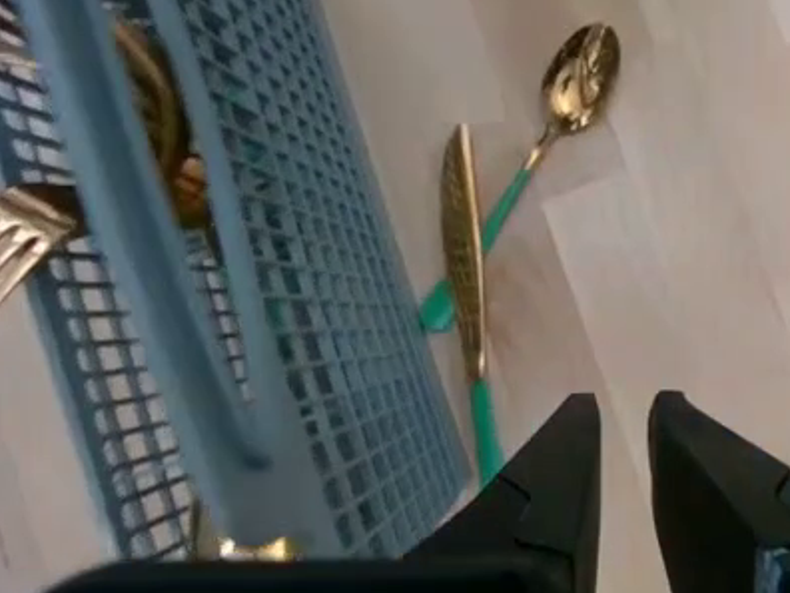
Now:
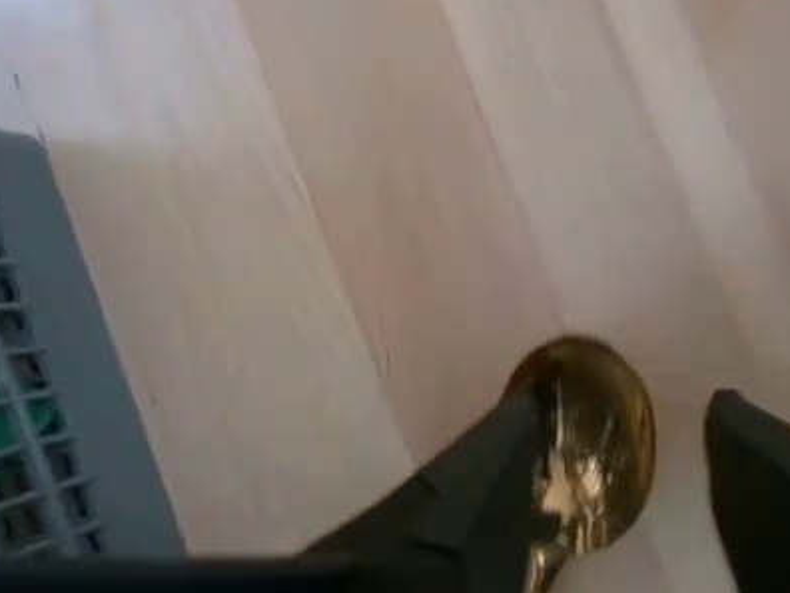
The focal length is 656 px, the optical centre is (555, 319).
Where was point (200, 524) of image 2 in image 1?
[373, 133]
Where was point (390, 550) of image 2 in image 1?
on the gripper
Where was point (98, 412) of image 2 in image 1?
[331, 63]
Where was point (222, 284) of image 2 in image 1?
[402, 9]
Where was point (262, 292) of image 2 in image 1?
[425, 14]
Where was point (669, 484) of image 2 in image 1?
[618, 98]
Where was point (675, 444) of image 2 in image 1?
[621, 81]
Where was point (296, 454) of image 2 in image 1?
[435, 93]
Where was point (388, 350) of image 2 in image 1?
[490, 42]
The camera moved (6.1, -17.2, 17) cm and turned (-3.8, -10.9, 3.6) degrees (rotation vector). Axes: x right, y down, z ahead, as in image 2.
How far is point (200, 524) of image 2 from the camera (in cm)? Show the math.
Same point in image 1: (373, 133)
Lens distortion: small
Without the rotation = (373, 133) rotated by (3.8, 10.9, -3.6) degrees = (487, 100)
Shift in y = 100 − 524 = -424 px
Pixels from centre = 100 − 319 = -219 px
Depth = (focal length × move down − pixels from centre × move ahead) ÷ shift = (656 × (-17.2) − (-219) × 17) ÷ (-424) = (-11283.2 − (-3723)) ÷ (-424) = -7560.2 ÷ (-424) = 17.8 cm
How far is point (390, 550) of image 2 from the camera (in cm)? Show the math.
Same point in image 1: it moves with the camera, so can't triangulate
Estimated depth ≈ 5.8 cm
